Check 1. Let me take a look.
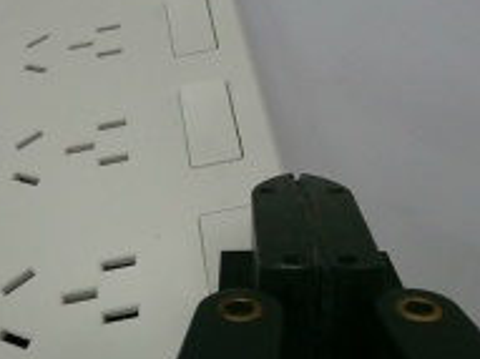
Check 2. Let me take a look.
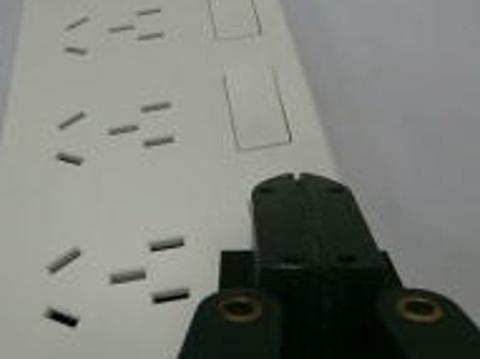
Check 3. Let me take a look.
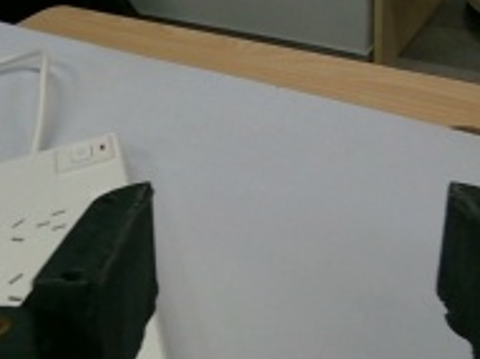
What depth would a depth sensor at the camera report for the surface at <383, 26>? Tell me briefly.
1495 millimetres or so.
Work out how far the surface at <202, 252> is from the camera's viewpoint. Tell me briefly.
Approximately 310 millimetres.
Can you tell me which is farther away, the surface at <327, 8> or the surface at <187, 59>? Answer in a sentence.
The surface at <327, 8> is further.
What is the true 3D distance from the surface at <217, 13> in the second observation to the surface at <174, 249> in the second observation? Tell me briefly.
About 84 millimetres apart.
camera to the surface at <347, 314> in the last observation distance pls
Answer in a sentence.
It's roughly 265 millimetres from the lens.
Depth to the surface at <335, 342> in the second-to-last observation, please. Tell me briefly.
Roughly 77 millimetres.
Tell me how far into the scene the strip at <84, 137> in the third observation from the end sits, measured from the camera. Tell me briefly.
About 149 millimetres from the camera.
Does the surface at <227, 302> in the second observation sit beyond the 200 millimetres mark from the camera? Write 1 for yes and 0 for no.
0
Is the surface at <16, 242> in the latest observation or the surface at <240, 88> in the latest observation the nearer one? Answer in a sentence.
It looks like the surface at <16, 242> in the latest observation is nearer.
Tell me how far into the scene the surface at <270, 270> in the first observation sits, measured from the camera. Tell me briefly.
About 78 millimetres.
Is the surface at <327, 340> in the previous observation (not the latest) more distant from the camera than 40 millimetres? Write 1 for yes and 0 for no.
1
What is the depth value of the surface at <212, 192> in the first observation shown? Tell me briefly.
Somewhere near 133 millimetres.
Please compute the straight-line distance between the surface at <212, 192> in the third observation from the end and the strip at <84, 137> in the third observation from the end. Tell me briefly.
Approximately 42 millimetres.
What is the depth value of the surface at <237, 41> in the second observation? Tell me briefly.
Approximately 161 millimetres.
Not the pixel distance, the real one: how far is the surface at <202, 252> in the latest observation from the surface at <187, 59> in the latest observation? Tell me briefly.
Roughly 280 millimetres.
